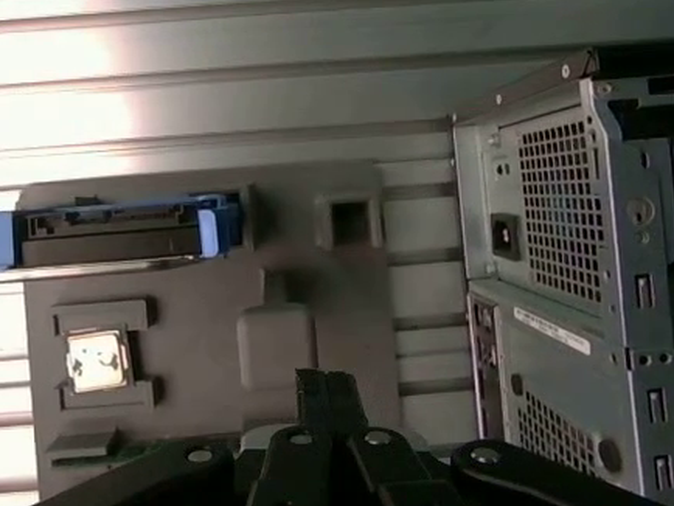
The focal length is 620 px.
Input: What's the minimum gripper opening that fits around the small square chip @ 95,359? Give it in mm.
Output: About 36 mm.
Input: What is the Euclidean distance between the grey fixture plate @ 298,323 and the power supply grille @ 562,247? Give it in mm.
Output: About 128 mm.
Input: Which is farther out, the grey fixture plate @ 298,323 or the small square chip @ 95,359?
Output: The small square chip.
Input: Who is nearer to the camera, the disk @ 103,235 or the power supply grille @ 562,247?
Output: The disk.
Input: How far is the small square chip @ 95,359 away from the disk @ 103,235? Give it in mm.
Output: About 163 mm.
